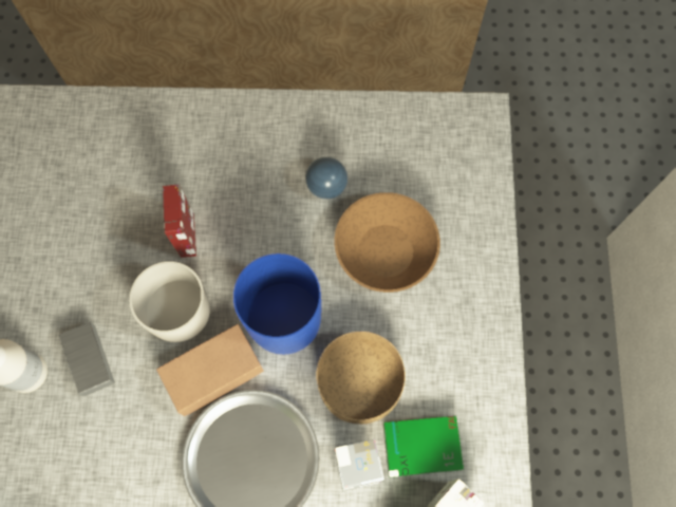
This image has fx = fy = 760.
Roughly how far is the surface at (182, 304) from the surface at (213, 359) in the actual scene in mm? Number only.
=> 99
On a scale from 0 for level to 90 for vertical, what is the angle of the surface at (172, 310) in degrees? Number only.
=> 0
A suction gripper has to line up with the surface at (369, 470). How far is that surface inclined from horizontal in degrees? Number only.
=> 0
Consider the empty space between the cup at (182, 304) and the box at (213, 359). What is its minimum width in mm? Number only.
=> 21
